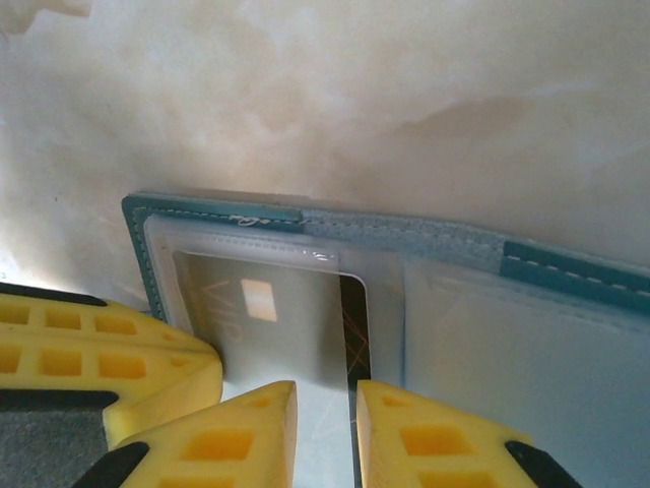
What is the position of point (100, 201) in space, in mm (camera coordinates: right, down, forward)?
(-70, -14, 122)

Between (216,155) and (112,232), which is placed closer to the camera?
(216,155)

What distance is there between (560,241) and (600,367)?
0.092ft

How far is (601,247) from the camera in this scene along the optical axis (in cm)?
6.8

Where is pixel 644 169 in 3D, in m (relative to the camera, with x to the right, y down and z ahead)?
(0.049, -0.012, 0.061)

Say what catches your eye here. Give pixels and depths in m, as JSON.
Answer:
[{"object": "card", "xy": [354, 325], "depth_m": 0.105}]

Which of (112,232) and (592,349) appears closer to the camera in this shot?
(592,349)

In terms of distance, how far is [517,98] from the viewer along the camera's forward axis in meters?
0.06

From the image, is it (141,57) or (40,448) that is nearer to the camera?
(40,448)

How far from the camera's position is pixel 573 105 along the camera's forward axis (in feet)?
0.20

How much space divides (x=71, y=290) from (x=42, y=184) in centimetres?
4.4

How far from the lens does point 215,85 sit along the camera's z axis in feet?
0.29

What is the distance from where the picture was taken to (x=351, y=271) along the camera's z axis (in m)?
0.10

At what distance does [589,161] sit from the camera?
0.208ft

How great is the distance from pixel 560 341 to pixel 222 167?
0.08 metres

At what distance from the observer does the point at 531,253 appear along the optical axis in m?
0.07

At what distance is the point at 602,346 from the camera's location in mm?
75

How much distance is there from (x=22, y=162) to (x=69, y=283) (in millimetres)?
47
